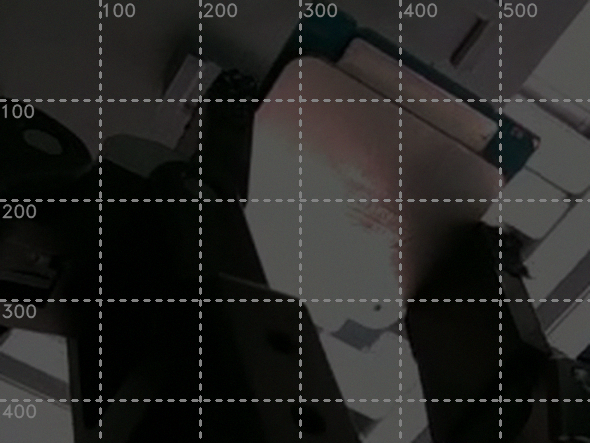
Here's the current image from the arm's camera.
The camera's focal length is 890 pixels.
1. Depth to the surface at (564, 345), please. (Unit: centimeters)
around 27.0 cm
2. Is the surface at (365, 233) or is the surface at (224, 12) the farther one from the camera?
the surface at (224, 12)
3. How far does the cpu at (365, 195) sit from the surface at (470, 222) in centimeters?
around 1.9 cm
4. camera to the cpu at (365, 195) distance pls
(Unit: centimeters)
around 14.5 cm
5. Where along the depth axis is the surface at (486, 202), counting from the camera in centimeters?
around 14.7 cm
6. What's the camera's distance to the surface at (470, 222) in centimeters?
around 14.9 cm
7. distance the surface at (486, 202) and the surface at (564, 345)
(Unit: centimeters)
around 13.9 cm
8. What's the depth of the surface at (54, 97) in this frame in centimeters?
around 22.5 cm
